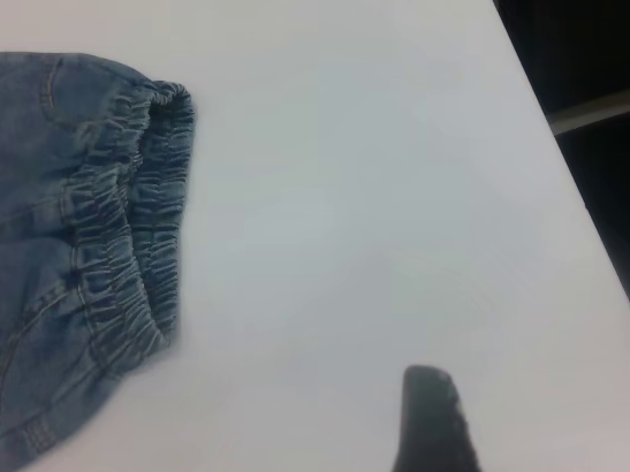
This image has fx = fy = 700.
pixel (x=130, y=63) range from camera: 59.2 cm.
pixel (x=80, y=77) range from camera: 55.7 cm.
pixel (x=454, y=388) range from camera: 41.3 cm.
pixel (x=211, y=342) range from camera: 45.2 cm.
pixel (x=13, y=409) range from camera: 44.2 cm.
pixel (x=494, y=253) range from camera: 45.3 cm.
